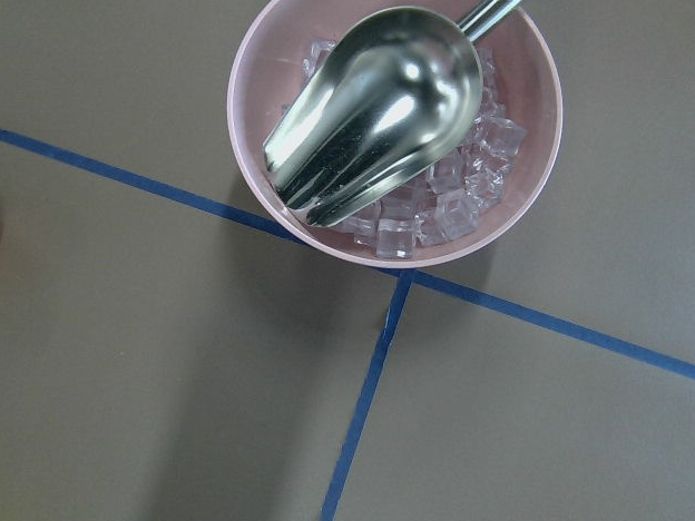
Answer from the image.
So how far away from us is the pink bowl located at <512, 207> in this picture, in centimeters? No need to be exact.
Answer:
32
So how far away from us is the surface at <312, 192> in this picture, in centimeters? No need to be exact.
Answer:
33
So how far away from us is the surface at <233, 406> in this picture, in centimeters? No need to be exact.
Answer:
38
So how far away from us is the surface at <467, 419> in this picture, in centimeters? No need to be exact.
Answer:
38
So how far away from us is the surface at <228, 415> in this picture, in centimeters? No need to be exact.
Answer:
37
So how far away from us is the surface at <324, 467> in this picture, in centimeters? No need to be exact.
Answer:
37
